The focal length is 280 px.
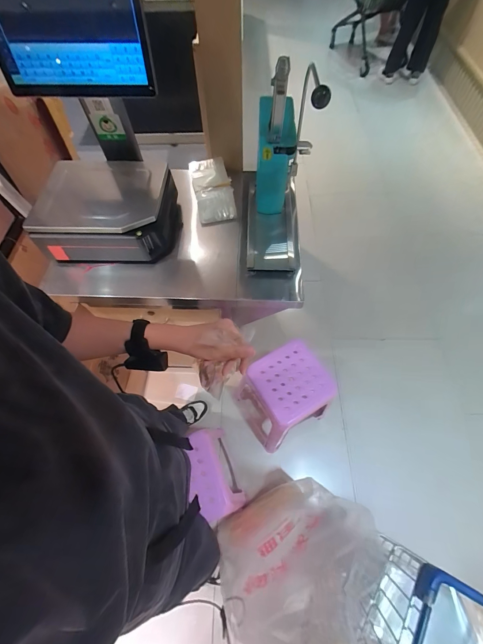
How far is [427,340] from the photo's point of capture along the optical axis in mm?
1570

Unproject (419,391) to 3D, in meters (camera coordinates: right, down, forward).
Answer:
(0.898, 0.351, 1.413)

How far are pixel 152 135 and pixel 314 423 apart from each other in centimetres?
230.0

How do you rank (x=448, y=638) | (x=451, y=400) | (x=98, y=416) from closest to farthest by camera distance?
(x=98, y=416), (x=448, y=638), (x=451, y=400)

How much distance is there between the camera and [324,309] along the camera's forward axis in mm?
1746

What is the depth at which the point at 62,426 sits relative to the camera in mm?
278

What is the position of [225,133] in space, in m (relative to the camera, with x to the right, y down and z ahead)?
(-0.067, -0.817, 1.206)

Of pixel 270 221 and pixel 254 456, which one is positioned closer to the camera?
pixel 270 221

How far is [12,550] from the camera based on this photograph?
20.9cm

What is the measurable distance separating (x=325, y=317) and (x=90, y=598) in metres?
1.634

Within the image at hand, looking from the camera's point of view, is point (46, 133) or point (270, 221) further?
point (46, 133)

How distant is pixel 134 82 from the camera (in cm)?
72.8

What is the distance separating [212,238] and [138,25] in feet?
1.812

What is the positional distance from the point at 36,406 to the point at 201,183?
1022 millimetres

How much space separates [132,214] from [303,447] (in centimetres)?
126.1

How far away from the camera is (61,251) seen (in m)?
0.837

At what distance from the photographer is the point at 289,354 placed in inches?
42.94

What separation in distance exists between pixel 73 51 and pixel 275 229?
2.385 ft

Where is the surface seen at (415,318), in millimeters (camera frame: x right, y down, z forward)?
(1006, -22, 1612)

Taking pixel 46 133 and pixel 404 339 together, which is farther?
pixel 404 339

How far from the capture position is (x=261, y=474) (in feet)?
4.386

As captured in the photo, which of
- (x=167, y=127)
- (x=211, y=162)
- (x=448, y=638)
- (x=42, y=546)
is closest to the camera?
(x=42, y=546)

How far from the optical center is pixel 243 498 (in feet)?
3.743
